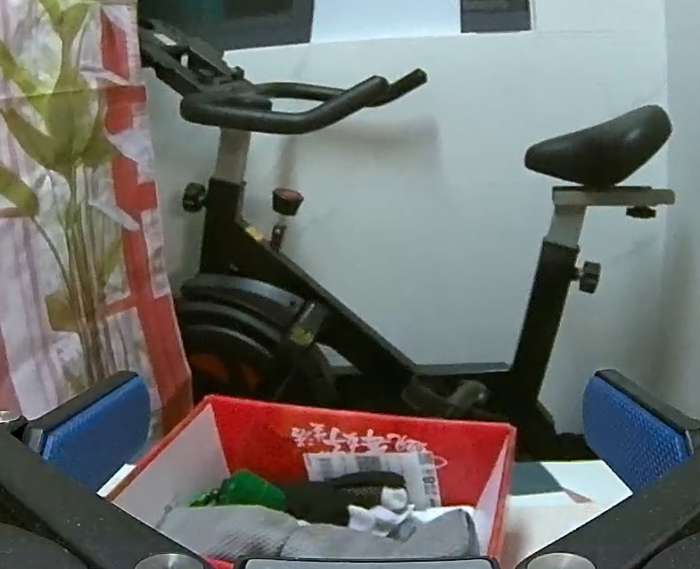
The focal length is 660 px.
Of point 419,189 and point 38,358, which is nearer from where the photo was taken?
point 38,358

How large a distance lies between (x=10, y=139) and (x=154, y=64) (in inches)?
13.46

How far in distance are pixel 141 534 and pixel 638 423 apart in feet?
0.267

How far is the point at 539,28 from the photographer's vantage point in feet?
3.937

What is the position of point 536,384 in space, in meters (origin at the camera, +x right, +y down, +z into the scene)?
(0.325, 0.180, 1.132)

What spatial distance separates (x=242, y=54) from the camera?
4.525ft

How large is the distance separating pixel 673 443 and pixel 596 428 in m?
0.028

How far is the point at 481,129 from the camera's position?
1294 millimetres

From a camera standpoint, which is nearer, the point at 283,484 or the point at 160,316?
the point at 283,484

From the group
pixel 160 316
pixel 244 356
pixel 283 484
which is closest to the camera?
pixel 283 484

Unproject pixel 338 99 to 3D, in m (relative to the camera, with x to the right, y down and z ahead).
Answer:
(-0.016, -0.242, 0.850)

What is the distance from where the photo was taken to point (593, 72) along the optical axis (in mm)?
1204

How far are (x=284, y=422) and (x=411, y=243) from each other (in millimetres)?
805

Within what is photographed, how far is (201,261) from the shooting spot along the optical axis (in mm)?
1211

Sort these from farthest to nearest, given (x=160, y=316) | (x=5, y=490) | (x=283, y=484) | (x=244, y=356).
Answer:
(x=244, y=356), (x=160, y=316), (x=283, y=484), (x=5, y=490)

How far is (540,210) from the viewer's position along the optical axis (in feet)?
4.319

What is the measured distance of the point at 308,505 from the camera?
1.910 ft

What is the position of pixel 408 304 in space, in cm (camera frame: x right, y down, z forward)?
(12.7, 4.4, 144.0)

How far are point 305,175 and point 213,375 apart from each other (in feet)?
1.530

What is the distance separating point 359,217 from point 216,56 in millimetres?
454

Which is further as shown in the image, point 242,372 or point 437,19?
point 437,19

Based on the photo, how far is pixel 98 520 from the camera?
66 mm

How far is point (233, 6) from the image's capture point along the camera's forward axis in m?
1.506
